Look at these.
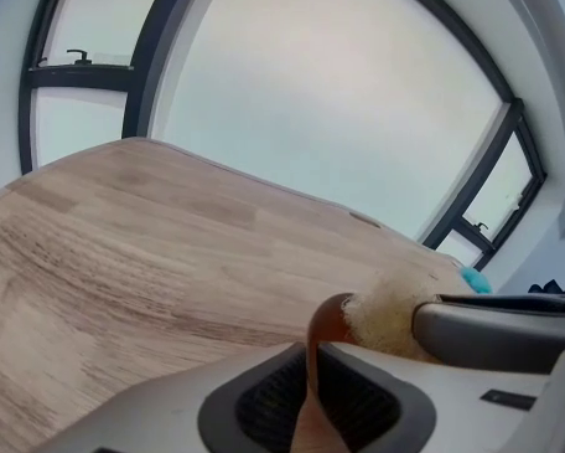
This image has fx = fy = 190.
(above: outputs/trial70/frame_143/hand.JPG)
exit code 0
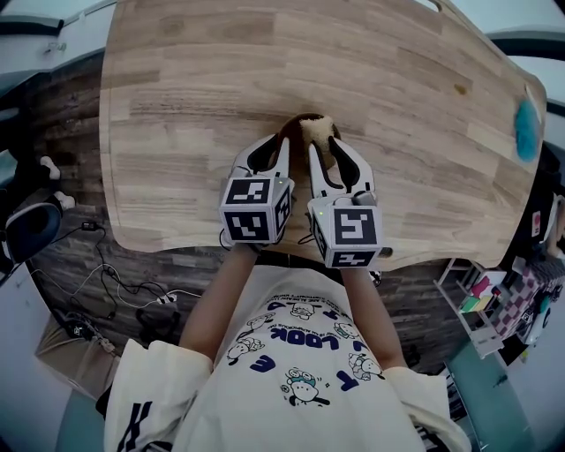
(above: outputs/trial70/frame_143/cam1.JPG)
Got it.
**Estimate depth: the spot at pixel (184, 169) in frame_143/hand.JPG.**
~33.8cm

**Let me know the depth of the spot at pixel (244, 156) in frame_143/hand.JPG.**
~75.9cm

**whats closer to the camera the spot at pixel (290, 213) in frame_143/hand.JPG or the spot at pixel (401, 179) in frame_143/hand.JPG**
the spot at pixel (290, 213) in frame_143/hand.JPG

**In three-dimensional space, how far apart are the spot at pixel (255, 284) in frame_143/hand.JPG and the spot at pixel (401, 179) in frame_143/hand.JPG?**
~93.6cm

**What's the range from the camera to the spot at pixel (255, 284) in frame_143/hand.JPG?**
~17.4cm

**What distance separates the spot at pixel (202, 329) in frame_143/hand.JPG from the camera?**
~12.0cm

